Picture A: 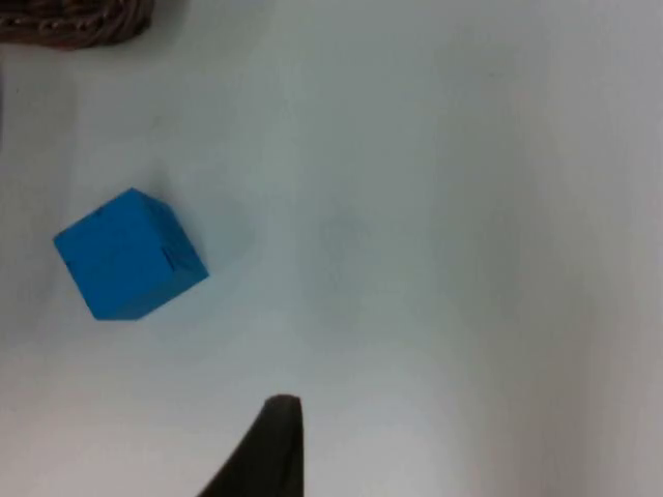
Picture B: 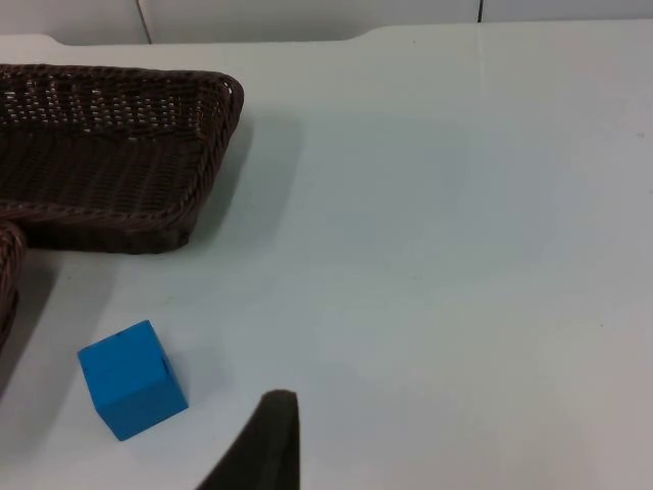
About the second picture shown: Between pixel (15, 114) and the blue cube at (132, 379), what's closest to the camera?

blue cube at (132, 379)

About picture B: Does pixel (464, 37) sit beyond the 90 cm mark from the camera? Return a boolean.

False

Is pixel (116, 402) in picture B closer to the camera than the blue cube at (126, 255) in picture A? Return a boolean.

False

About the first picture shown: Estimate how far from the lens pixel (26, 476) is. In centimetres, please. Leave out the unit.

36.6

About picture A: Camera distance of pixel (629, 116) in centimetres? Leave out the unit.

33.4

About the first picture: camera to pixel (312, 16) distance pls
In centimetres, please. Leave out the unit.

36.6

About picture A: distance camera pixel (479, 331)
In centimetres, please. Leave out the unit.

33.4

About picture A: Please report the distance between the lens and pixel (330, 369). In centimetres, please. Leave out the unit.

34.4

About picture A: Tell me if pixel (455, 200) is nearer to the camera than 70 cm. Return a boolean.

True

